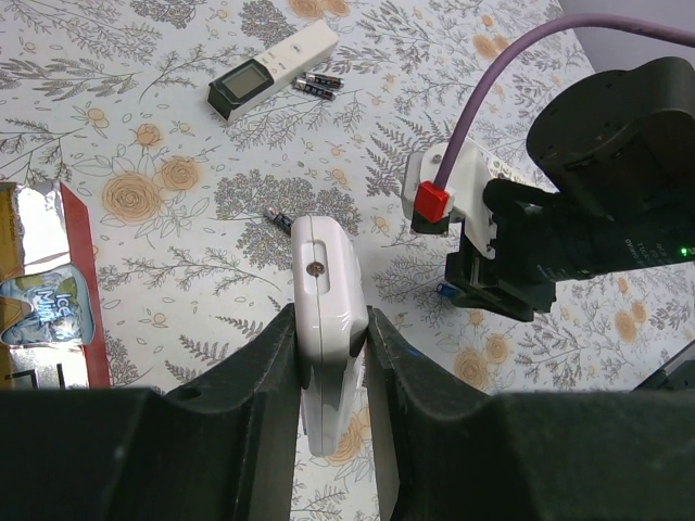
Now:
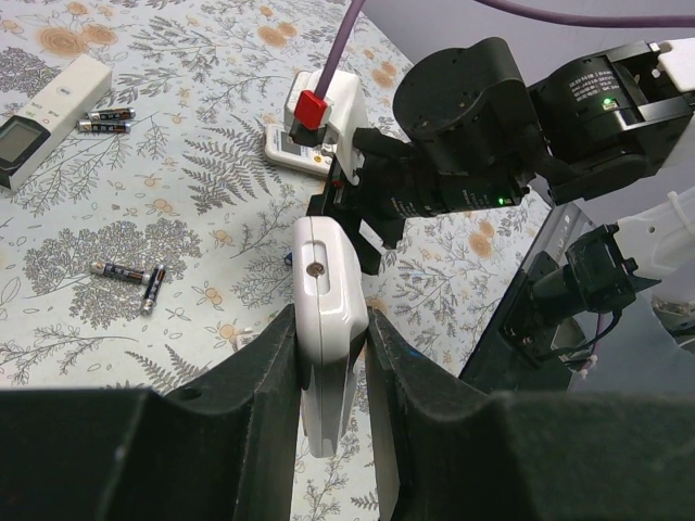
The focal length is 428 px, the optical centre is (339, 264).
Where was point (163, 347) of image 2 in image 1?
hidden
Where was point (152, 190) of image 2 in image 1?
[335, 159]
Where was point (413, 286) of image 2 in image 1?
[541, 340]
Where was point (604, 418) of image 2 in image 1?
on the gripper
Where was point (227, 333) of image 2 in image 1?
hidden
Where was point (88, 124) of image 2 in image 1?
[303, 83]
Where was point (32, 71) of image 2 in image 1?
[273, 23]
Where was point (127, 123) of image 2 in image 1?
[334, 91]
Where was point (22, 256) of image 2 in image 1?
[217, 181]
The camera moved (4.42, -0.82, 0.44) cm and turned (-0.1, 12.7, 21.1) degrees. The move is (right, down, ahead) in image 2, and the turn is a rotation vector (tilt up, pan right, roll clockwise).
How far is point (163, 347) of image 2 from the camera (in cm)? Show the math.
Same point in image 1: hidden, so can't triangulate
Depth ≈ 32.6 cm
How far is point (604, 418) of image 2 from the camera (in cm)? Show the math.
Same point in image 1: it moves with the camera, so can't triangulate
Depth ≈ 3.2 cm
